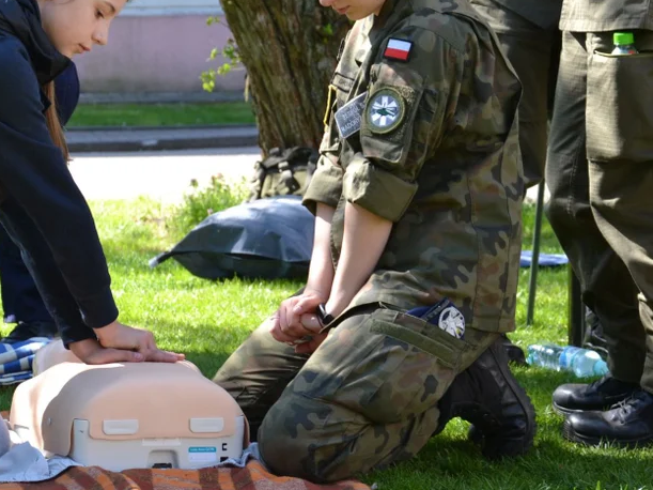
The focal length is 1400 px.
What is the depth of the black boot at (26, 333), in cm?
465.6
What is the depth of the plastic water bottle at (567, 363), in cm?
445.7
